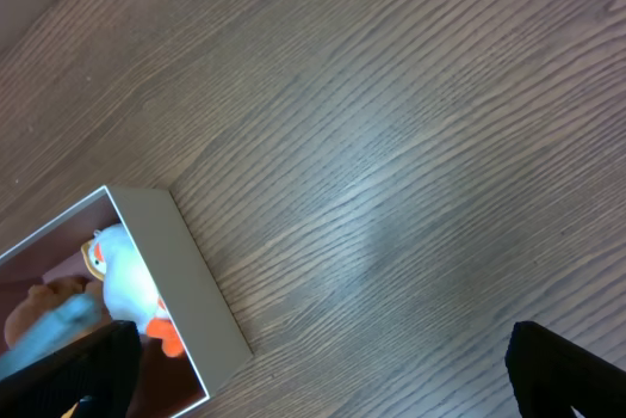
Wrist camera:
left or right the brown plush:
Left.
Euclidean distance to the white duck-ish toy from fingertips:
12 in.
